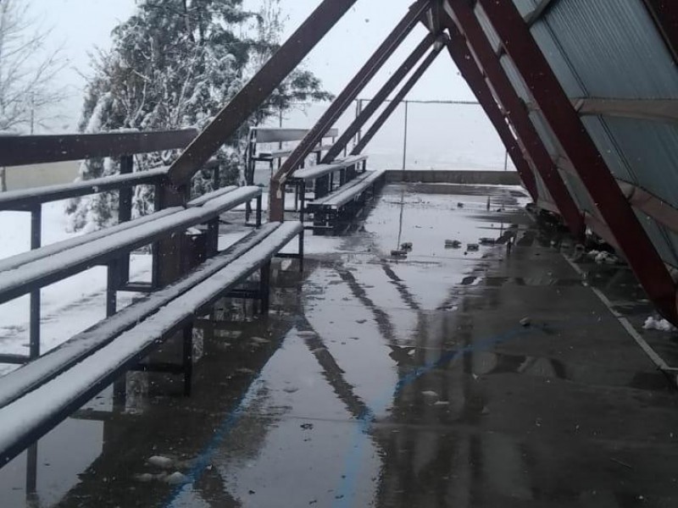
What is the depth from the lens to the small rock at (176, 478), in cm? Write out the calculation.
Edge pixels: (164, 479), (188, 478)
Real size parallel to the image plane ≈ 11.2 cm
Size in the image = √((188 - 164)² + (479 - 478)²) = 24 px
Focal length ≈ 930 px
Depth = focal length × real size / size in the image = 930 × 11.2 / 24 = 434.0 cm
